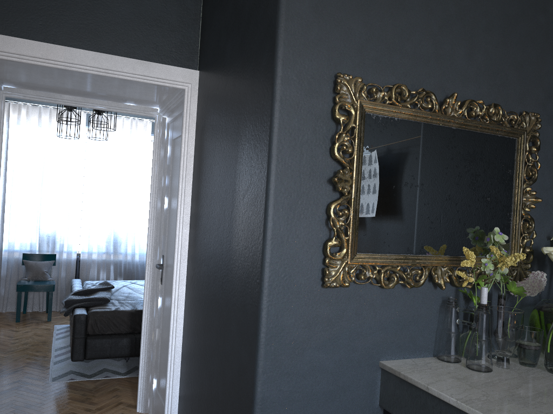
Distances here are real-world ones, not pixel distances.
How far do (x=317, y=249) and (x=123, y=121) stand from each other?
19.0ft

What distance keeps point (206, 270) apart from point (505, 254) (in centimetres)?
132

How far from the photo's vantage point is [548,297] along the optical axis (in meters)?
2.21

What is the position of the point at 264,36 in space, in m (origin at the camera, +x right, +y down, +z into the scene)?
(-0.04, -0.65, 1.75)

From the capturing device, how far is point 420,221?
1.87 m

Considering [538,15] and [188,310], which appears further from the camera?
[188,310]

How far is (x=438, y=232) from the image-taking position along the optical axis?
1.91 m

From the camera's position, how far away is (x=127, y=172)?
6869 mm

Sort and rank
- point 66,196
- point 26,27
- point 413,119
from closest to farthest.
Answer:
point 413,119 < point 26,27 < point 66,196

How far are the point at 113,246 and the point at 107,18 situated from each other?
4789mm

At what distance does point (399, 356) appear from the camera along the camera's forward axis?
187cm

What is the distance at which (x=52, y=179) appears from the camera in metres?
6.52

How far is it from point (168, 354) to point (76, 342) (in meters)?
1.82

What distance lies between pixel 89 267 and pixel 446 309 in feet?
19.1

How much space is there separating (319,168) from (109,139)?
18.9ft

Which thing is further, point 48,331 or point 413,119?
point 48,331

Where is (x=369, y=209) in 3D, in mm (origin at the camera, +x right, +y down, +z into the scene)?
(343, -19, 1775)

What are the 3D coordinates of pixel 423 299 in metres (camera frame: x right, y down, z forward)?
(0.59, 0.34, 1.91)

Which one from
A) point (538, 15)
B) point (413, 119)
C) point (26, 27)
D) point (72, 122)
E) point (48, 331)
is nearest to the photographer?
point (413, 119)

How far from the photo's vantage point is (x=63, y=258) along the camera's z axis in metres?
6.61

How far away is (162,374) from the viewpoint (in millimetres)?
3231

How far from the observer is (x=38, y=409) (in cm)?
345

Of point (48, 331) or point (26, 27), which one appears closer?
point (26, 27)
